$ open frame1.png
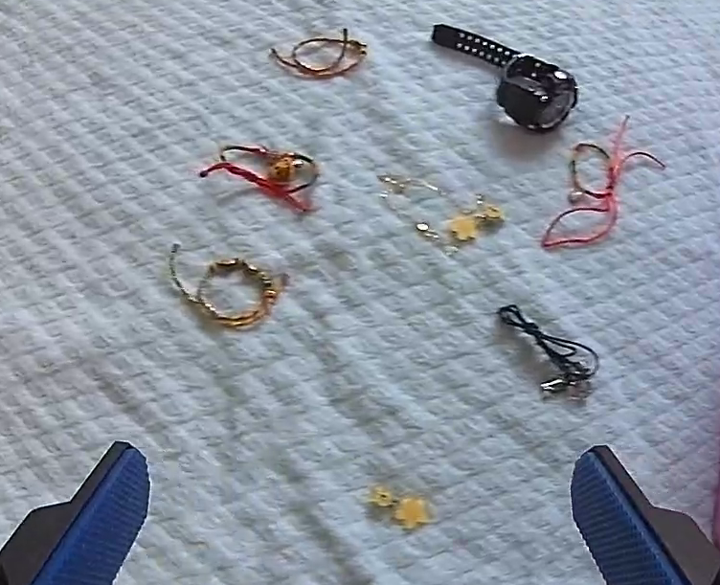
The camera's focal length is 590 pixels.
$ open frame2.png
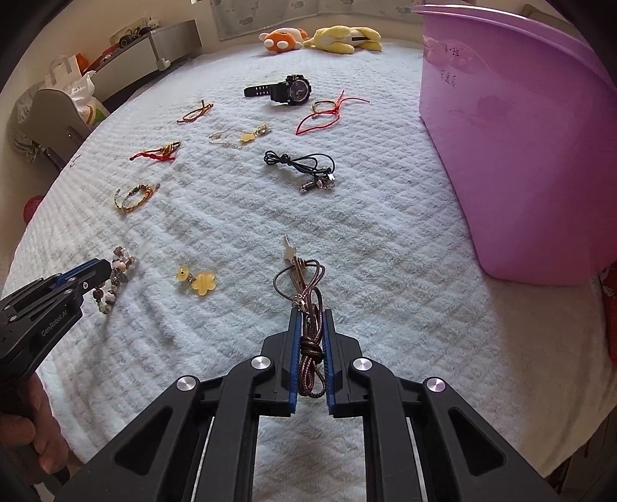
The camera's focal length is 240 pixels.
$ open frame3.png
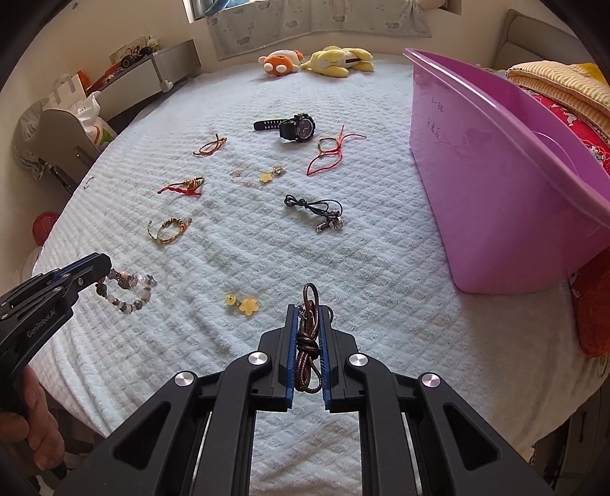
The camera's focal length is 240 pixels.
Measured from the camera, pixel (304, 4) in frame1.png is 0.478 m away.
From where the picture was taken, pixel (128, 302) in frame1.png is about 0.369 m away.
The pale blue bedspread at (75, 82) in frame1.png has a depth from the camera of 0.437 m.
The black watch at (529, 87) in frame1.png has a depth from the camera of 0.416 m.
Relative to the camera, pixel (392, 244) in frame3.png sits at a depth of 0.256 m.
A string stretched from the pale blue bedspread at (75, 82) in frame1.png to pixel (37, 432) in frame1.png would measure 0.291 m.
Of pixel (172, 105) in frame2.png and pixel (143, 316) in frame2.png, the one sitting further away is pixel (172, 105) in frame2.png.
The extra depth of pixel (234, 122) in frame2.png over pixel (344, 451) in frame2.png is 0.181 m.
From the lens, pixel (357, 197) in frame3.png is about 0.299 m away.
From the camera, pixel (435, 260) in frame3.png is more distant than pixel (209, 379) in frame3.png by 0.169 m.
